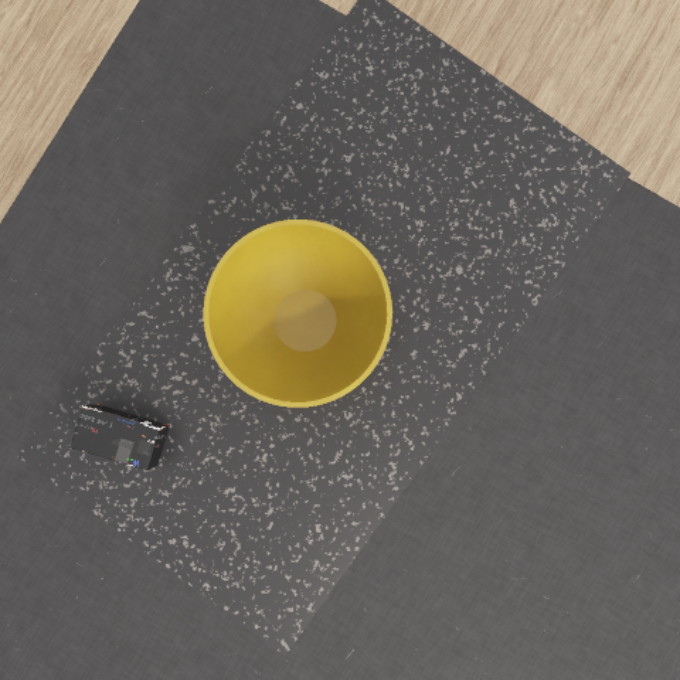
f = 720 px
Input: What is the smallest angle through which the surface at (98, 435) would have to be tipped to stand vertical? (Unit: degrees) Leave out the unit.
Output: 90
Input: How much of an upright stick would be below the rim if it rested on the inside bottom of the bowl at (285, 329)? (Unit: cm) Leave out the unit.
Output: 8.1
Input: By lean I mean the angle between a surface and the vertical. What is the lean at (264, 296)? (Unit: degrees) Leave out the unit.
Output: 43
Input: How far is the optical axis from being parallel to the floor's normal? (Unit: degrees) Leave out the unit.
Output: 4
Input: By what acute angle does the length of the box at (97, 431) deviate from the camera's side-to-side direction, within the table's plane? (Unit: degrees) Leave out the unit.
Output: 16
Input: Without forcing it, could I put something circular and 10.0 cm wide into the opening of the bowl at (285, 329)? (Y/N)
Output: Y
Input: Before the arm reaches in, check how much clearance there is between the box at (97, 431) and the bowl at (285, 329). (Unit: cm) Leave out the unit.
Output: 9.4
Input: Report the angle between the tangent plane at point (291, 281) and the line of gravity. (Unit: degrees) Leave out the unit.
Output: 45
